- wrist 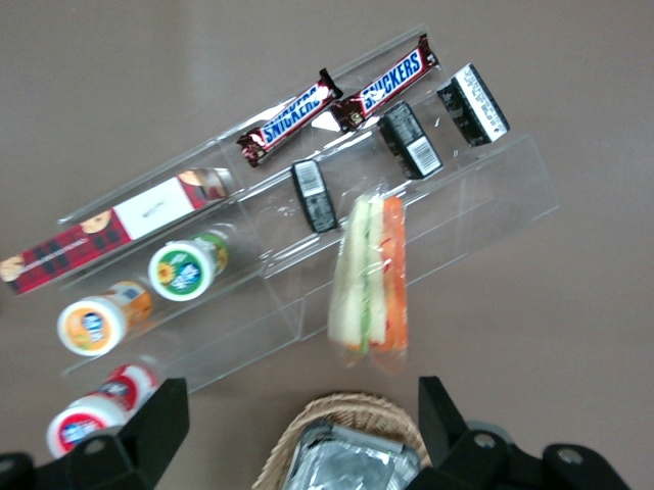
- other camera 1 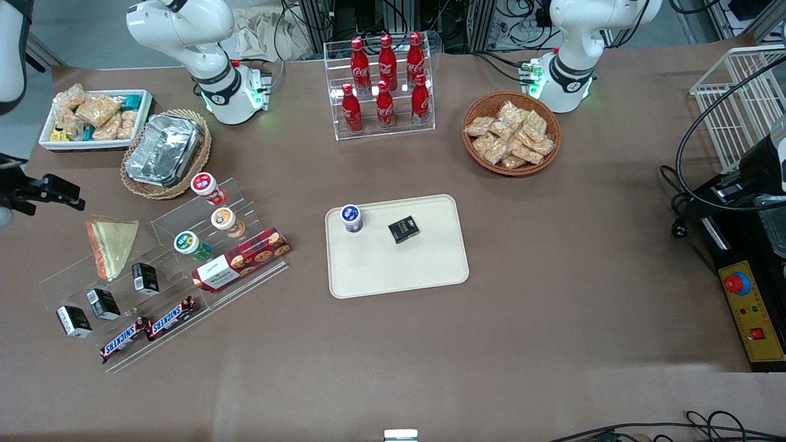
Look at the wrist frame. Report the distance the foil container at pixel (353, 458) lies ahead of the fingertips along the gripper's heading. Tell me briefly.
Around 0.313 meters to go.

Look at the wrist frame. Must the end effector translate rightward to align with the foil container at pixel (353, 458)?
yes

